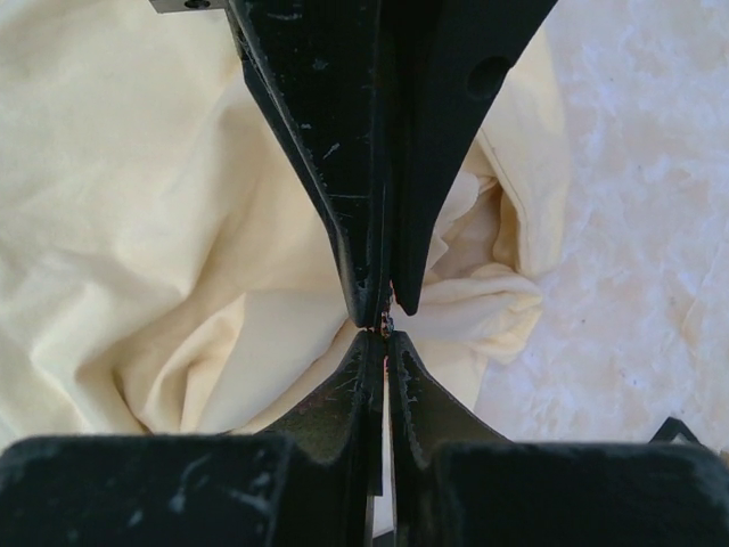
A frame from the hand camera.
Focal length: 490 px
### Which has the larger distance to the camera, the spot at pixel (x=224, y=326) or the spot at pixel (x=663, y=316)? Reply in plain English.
The farther one is the spot at pixel (x=663, y=316).

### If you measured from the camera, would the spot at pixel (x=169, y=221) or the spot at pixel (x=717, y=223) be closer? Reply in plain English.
That's the spot at pixel (x=169, y=221).

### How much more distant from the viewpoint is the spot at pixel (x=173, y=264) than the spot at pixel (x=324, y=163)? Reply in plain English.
I'd say 153 mm.

